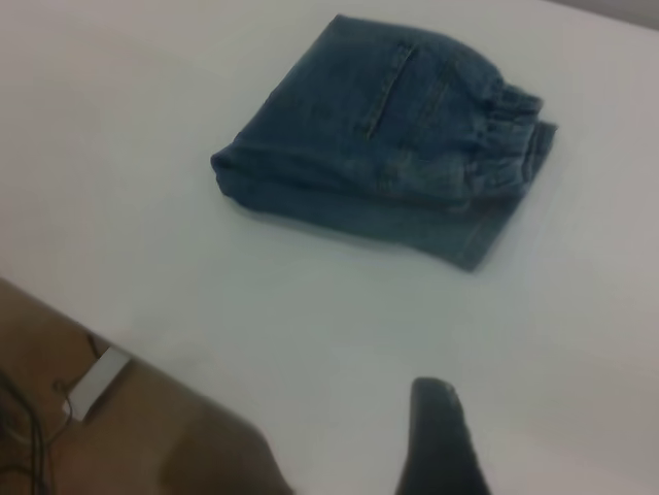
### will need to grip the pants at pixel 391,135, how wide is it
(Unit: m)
~0.262 m

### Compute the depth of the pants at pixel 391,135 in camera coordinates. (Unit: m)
~0.574 m

